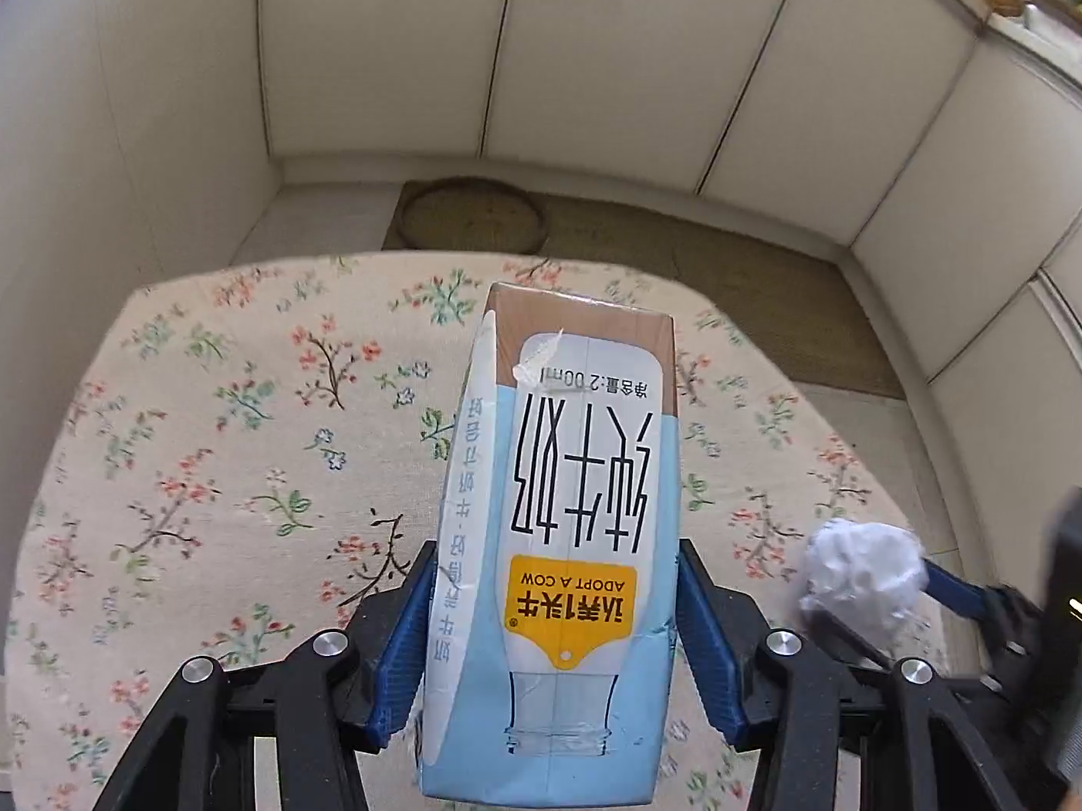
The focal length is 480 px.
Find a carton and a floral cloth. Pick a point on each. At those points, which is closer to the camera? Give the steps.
Carton: pixel (549, 625), depth ~ 8.7 cm
Floral cloth: pixel (245, 471), depth ~ 19.3 cm
Compare the depths: 8.7 < 19.3
Answer: carton
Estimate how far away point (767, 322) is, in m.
0.757
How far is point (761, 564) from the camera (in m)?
0.234
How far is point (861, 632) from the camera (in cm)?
18.7
